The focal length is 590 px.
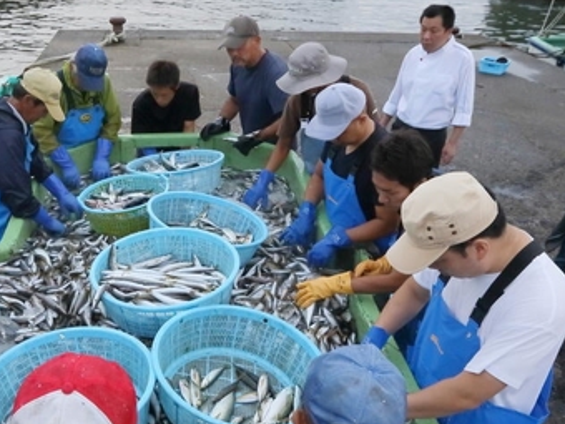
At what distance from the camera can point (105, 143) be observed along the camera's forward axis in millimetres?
5955

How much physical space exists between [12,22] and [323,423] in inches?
1219

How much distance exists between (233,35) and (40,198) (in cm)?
246

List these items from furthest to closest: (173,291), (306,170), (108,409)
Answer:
1. (306,170)
2. (173,291)
3. (108,409)

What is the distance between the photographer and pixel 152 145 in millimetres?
6290

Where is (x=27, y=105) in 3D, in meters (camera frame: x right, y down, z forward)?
(-2.03, -0.86, 4.55)

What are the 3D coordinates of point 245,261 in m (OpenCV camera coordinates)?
(-0.29, 0.38, 4.47)

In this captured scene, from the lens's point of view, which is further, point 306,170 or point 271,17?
point 271,17

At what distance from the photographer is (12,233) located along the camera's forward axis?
441 centimetres

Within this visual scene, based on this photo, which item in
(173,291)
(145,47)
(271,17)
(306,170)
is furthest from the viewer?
(271,17)

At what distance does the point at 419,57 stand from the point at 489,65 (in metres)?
9.97

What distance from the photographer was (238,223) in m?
4.94

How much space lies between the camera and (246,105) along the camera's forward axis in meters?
6.56

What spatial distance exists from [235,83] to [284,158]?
1.14 m

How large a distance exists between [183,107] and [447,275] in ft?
14.0

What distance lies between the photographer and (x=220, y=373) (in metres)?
3.44

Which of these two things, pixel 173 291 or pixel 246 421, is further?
pixel 173 291

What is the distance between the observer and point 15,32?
26.0m

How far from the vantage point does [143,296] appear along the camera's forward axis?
3662 millimetres

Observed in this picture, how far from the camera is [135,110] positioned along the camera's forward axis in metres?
6.60

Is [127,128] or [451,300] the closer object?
[451,300]

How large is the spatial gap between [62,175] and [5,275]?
62.8 inches

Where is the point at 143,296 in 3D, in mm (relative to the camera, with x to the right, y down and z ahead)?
(-881, 536, 3662)
